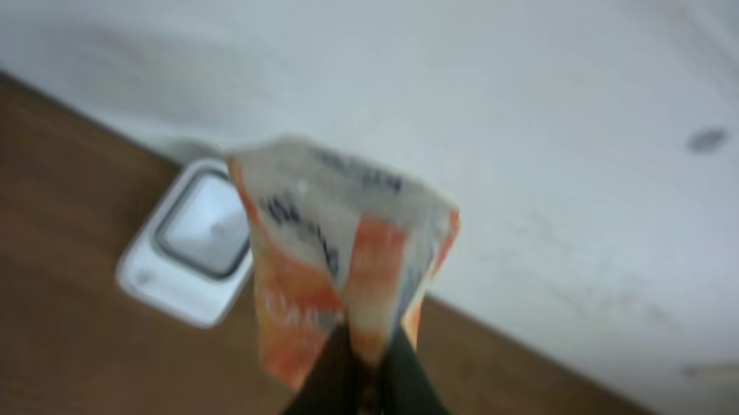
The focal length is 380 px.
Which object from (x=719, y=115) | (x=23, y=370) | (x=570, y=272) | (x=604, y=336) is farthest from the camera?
(x=604, y=336)

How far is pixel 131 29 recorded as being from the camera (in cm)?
29.8

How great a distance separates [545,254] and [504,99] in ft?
0.612

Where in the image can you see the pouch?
[336,277]

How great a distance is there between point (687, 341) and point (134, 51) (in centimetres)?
63.1

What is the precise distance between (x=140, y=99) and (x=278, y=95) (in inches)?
6.21

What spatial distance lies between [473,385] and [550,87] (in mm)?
374

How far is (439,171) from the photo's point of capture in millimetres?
322

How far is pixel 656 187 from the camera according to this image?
0.270 meters

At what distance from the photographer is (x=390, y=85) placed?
0.271m

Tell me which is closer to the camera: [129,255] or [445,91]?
[445,91]

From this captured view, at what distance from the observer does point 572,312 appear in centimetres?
43.8

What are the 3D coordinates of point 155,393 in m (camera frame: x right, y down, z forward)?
(-0.177, 0.158, 0.312)

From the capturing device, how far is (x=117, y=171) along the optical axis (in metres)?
0.376

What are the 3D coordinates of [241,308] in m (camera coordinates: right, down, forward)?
(-0.125, 0.103, 0.375)

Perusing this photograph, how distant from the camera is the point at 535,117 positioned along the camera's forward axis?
25.6 centimetres

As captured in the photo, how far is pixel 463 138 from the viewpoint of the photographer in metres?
0.288

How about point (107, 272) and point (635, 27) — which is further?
point (107, 272)
